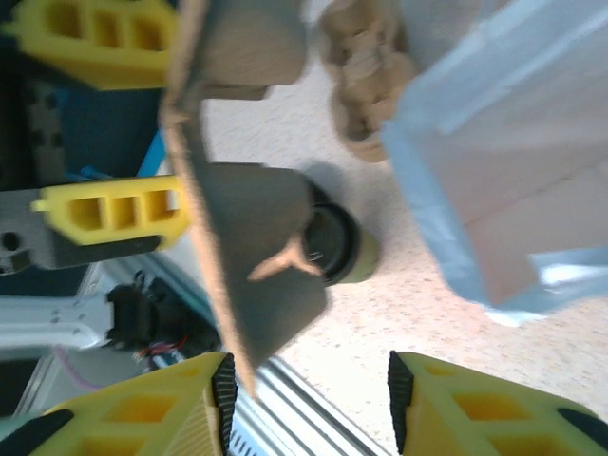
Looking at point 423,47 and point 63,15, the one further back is point 423,47.
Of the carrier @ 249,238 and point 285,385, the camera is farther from point 285,385.
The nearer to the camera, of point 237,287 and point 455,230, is point 237,287.
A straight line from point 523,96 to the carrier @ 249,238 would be 209 millimeters long.
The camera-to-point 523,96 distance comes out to 229 millimeters.
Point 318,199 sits 473 millimeters from the camera.
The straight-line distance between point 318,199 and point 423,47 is 245 millimeters.
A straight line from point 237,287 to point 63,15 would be 98 millimeters long.
